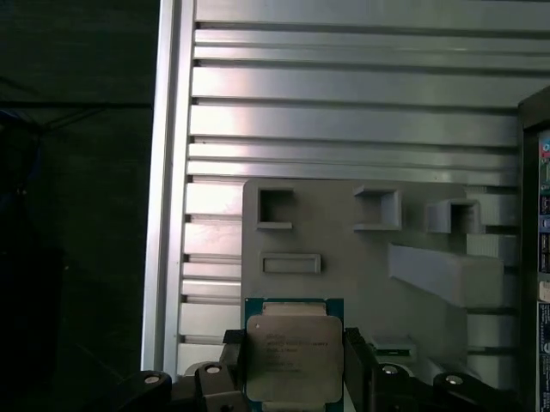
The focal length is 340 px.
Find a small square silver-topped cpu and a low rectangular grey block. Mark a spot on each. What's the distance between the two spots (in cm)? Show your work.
Small square silver-topped cpu: pixel (295, 362), depth ≈ 14.9 cm
Low rectangular grey block: pixel (467, 281), depth ≈ 18.9 cm
Offset across the image ≈ 10.3 cm
Depth offset = 18.9 - 14.9 = 4.0 cm
Straight-line distance = √(offset across the image² + depth offset²) = √(10.3² + 4.0²) = 11.0 cm
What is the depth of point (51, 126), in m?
1.122
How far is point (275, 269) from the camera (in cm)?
32.2
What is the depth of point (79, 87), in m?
1.222
